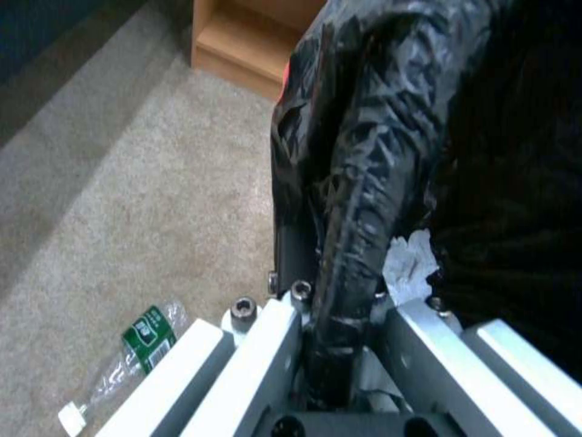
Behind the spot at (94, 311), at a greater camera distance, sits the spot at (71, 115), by 17.2 cm.
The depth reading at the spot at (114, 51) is 78.0 cm.
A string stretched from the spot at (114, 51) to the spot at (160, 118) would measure 22.0 cm.
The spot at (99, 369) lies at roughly 40.3 cm from the camera.
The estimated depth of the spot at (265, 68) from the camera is 85.1 cm.
